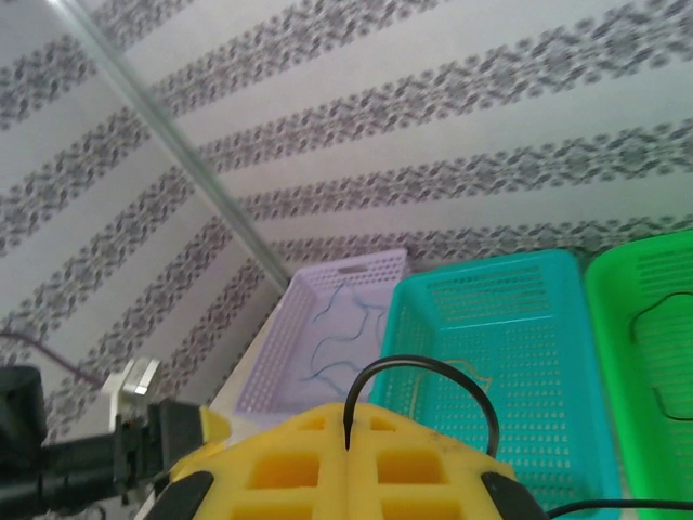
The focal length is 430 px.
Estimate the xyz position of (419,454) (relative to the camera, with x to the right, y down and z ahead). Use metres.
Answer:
(0.012, 0.032, 0.071)

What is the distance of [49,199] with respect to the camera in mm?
696

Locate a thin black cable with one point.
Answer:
(431, 366)

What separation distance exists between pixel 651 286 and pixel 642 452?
252 millimetres

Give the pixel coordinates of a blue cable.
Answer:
[337, 336]

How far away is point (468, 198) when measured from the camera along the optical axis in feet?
2.161

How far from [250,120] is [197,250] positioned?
31.5 centimetres

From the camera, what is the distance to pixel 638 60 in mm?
432

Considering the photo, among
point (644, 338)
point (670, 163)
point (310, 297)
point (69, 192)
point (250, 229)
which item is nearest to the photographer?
point (670, 163)

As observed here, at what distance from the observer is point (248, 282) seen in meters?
1.014

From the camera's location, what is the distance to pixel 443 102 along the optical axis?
560mm

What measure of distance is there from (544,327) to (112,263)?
740mm

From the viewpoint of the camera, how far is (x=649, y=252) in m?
0.528

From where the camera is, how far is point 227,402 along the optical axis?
839 millimetres

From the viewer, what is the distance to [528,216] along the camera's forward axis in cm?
63.2

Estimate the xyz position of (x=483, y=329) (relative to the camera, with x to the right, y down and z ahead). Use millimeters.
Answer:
(215, 102, 668)

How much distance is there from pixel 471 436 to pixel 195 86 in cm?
71.1

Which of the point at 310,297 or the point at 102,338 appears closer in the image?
the point at 102,338

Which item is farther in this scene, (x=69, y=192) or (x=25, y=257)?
(x=69, y=192)
